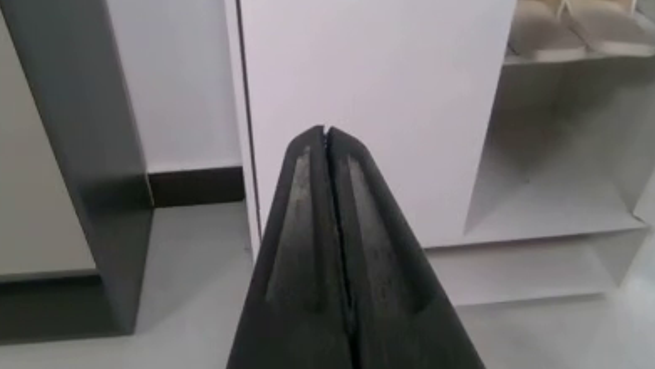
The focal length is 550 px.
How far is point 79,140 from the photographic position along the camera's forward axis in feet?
2.132

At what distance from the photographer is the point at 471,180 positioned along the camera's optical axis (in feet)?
2.296

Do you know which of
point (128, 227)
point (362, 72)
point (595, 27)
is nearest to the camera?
point (362, 72)

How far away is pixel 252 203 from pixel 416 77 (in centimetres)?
24.4

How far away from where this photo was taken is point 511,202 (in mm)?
822

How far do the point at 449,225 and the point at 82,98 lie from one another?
497 millimetres

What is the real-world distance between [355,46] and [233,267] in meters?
0.508

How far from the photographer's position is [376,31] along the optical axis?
552 mm

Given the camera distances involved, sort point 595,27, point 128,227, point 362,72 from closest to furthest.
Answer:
point 362,72 < point 595,27 < point 128,227

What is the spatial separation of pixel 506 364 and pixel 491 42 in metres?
0.471

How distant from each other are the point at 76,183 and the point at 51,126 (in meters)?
0.084

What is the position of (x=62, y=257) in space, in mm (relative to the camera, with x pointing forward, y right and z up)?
(692, -341, -94)

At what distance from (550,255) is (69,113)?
2.383 ft

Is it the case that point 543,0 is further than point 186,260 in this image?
No

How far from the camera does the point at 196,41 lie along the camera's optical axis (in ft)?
2.800

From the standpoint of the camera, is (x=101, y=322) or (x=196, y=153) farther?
(x=196, y=153)

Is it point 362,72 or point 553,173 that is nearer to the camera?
point 362,72

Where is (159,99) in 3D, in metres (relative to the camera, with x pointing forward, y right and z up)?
(0.910, -0.282, 0.141)

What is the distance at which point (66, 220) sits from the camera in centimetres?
65.2

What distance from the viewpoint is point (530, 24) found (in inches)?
27.72

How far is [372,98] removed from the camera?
0.604m

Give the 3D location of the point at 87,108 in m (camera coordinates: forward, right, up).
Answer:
(0.686, -0.307, 0.097)

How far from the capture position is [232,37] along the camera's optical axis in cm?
53.2
